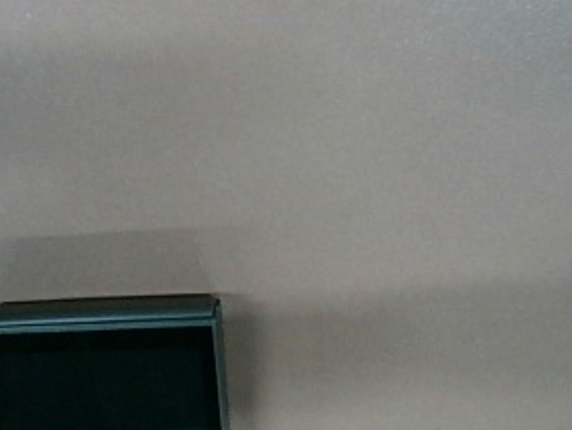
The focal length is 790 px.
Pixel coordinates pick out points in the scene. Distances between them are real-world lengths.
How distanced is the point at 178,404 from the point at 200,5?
11.4 centimetres

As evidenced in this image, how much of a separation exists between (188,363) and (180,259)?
0.03m

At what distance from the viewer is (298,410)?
24.6cm

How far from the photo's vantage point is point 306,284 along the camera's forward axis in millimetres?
236

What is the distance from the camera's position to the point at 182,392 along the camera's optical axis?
8.98 inches

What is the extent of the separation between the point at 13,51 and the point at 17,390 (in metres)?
0.10

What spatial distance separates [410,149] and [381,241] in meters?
0.03

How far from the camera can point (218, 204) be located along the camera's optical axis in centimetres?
23.0

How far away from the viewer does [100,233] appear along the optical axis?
23.3 centimetres

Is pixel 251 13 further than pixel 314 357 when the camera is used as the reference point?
No

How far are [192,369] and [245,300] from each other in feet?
0.09

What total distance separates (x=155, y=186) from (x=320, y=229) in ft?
0.16

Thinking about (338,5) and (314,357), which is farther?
(314,357)

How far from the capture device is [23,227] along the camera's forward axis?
0.764 ft

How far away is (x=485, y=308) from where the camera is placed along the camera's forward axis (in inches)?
9.31

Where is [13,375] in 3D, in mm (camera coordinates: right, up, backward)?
(-79, -46, -227)

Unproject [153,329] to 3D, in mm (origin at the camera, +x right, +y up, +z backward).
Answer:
(-37, -32, -223)

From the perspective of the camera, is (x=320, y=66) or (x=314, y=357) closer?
(x=320, y=66)

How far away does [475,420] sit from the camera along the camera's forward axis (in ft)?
0.81

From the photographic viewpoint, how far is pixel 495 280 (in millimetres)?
234

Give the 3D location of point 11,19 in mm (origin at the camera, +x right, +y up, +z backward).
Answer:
(-78, 56, -218)
